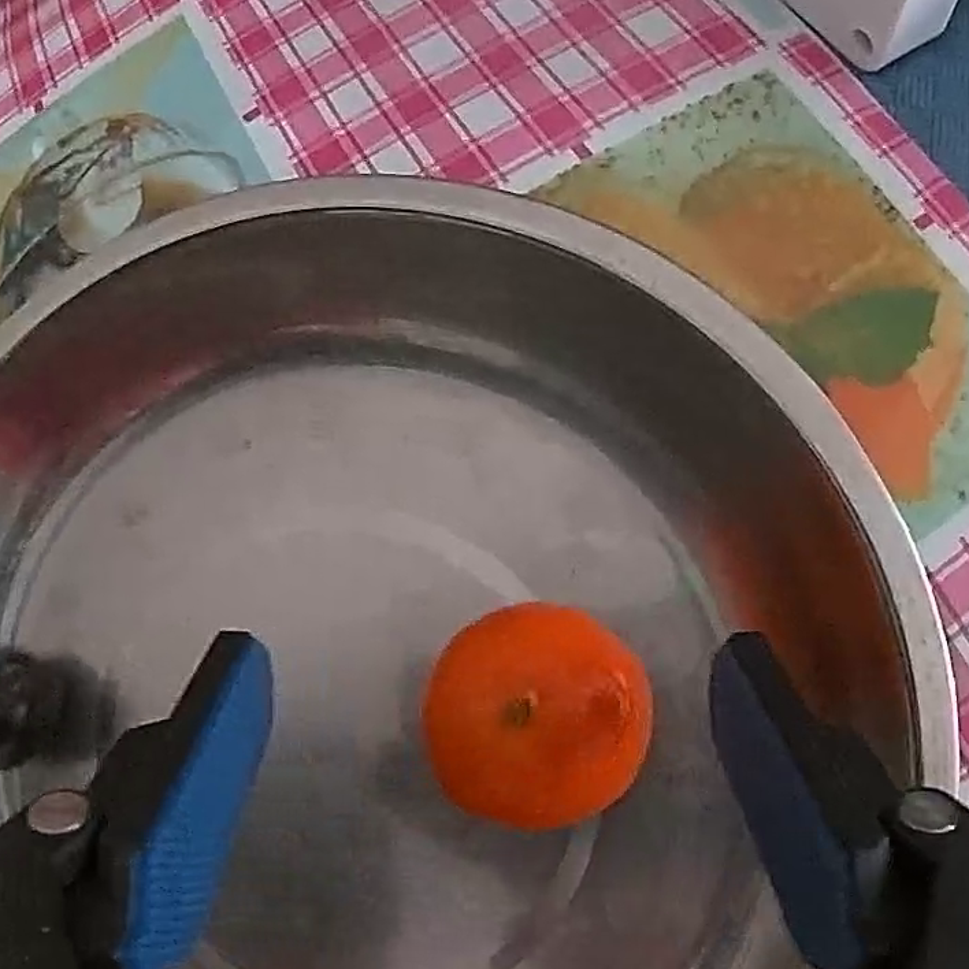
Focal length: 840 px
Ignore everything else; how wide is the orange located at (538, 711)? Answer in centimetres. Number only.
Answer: 3.8
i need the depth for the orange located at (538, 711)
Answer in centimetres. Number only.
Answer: 12.7
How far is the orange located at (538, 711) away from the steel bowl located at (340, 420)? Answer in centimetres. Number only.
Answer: 8.2
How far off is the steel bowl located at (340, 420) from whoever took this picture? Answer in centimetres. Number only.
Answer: 18.2
